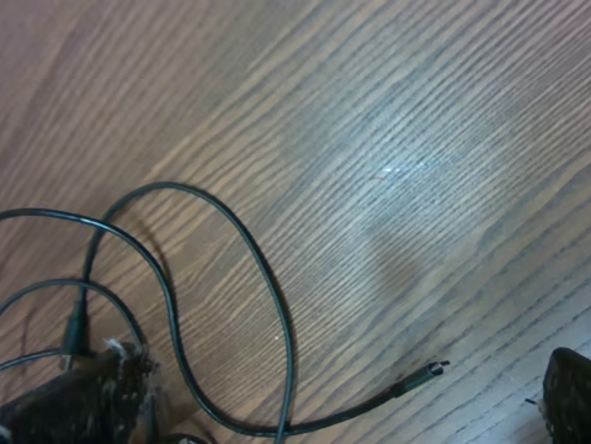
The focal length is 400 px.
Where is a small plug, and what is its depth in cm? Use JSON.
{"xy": [431, 370], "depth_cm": 22.8}
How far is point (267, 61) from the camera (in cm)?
24.6
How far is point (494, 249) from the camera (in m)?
0.217
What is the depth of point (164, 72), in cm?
26.6
